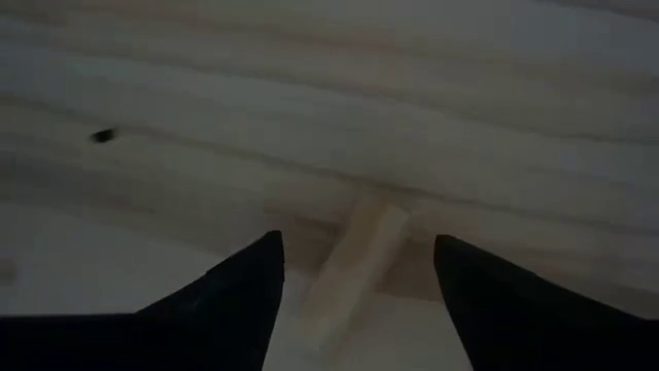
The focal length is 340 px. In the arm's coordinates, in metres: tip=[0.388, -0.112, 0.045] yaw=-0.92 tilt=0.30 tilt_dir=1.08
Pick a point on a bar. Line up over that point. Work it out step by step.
Bar: pixel (355, 262)
Where the gripper would land: (368, 216)
Error right in the image ≈ -0.006 m
Error up in the image ≈ -0.022 m
Image right, in the arm's axes = (cos(yaw), sin(yaw)) = (cos(-0.92), sin(-0.92)) = (0.606, -0.796)
Image up, in the arm's axes = (-sin(yaw), cos(yaw)) = (0.796, 0.606)
Move = error right * image right + error up * image up = -0.006 * (0.606, -0.796) + (-0.022) * (0.796, 0.606) = (-0.021, -0.009) m
Target = tip + move = (0.388, -0.112) + (-0.021, -0.009) = (0.367, -0.121) m
Distance to move = sqrt((-0.021)^2 + (-0.009)^2) = 0.023 m
Lined up to begin with (within 0.02 m)? 0.023 >= 0.02, so no
